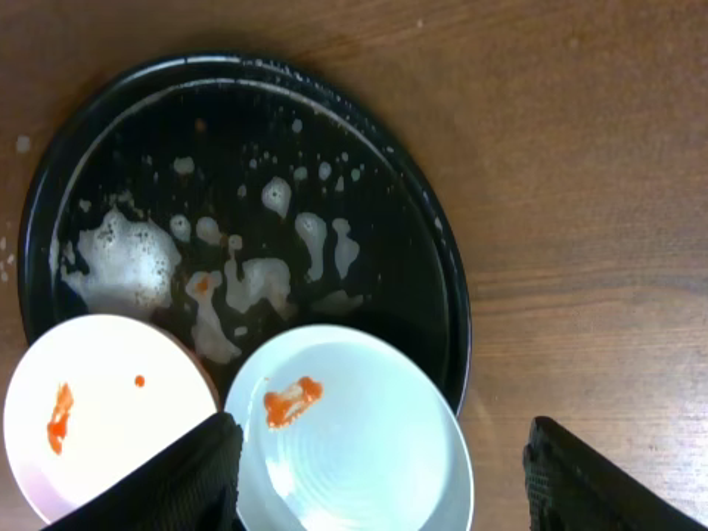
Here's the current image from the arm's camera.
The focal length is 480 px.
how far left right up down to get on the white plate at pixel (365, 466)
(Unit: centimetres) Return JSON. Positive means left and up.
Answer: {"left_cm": 1.1, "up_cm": -19.6}
